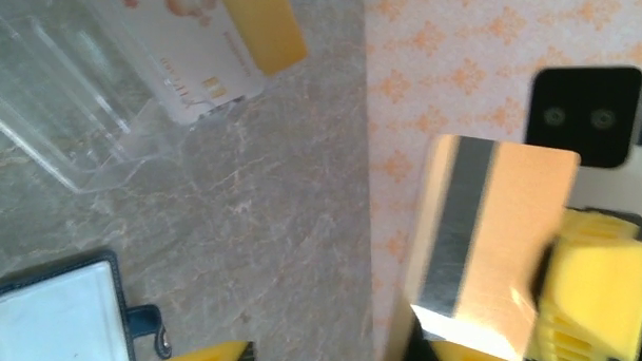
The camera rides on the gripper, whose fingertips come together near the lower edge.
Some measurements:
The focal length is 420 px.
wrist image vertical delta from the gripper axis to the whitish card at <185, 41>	56mm up
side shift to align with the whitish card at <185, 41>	79mm to the left
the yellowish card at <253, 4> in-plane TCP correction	45mm to the left, then 73mm up
